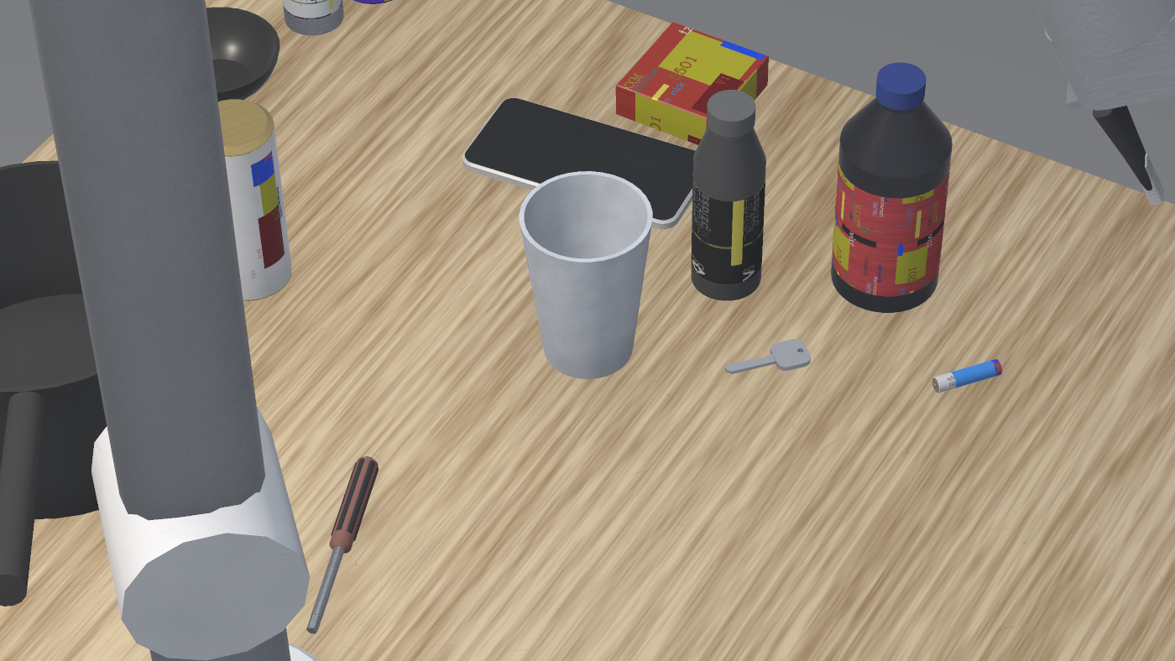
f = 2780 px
Which is the more distant of the bottle at (x=891, y=196) and point (x=193, y=281)?
The bottle at (x=891, y=196).
how far the phone at (x=577, y=144) from point (x=115, y=352)
About 2.2 feet.
Depth reading at the cup at (x=587, y=289)?
About 5.5 feet.
At what distance from the camera does point (x=603, y=122) appear?
About 6.3 feet.
Could you tell me how far apart the cup at (x=587, y=289) and the bottle at (x=891, y=196) really are?
About 0.7 feet.
